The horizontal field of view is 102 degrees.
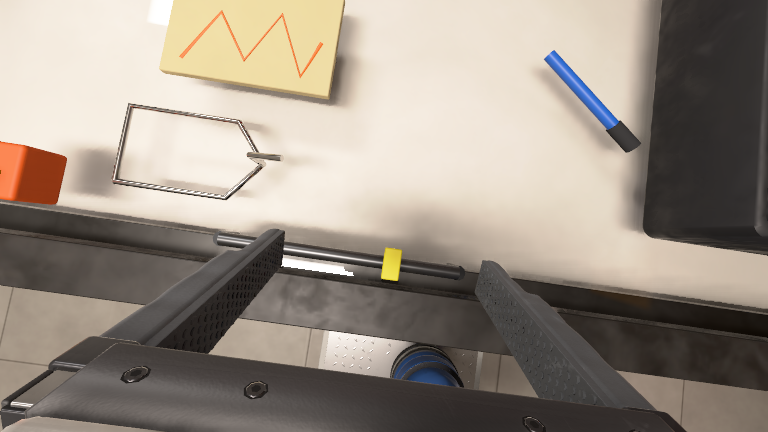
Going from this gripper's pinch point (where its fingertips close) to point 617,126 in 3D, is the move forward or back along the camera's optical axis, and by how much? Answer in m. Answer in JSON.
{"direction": "forward", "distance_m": 0.209}

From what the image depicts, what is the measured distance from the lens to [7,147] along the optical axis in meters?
0.326

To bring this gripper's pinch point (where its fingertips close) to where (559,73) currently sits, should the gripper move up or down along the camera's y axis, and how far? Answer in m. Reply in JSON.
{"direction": "up", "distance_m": 0.224}

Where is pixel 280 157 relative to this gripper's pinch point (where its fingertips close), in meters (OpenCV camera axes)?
(-0.114, -0.096, 0.143)

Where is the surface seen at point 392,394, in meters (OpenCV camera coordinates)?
(0.002, 0.039, 0.068)

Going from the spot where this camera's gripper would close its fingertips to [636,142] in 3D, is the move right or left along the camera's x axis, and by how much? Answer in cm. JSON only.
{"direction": "right", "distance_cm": 33.5}

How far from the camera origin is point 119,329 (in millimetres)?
90

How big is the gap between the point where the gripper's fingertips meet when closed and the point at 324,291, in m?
0.190

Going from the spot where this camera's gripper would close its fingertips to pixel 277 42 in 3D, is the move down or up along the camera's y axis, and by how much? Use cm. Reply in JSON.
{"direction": "up", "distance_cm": 25.8}

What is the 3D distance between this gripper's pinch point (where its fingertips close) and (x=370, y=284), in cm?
18.4

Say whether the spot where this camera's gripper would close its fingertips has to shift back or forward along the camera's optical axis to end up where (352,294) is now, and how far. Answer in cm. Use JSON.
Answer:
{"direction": "forward", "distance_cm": 16.8}

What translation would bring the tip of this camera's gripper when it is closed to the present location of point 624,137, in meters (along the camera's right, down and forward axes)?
(0.320, -0.135, 0.210)

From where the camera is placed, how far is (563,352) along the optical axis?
0.115m

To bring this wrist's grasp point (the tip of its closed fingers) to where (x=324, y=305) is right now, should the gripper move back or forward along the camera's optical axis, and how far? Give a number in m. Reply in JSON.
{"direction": "forward", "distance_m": 0.166}

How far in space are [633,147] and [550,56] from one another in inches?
6.44

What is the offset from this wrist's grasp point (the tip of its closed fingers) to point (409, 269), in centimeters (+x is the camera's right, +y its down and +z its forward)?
(3.1, 3.1, 15.5)

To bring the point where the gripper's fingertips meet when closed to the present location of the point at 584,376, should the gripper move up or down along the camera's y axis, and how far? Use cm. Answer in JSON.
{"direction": "down", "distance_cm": 2.2}

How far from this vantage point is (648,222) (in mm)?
412
